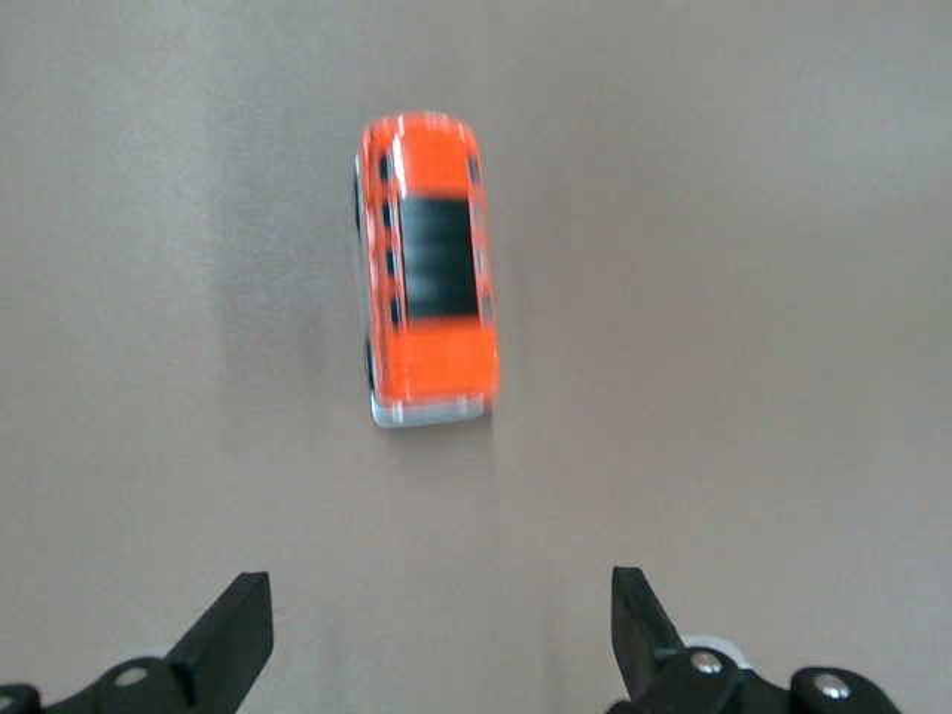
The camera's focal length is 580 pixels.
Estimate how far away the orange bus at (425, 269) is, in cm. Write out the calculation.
Actual size ≈ 12.6 cm
Opposite edges: (414, 113), (437, 422)
Apparent size = √((437 − 414)² + (422 − 113)²) = 310 px
Depth = focal length × actual size / apparent size = 580 × 12.6 / 310 = 23.6 cm
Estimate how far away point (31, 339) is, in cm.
21.8
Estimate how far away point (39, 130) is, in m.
0.226
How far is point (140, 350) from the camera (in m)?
0.227
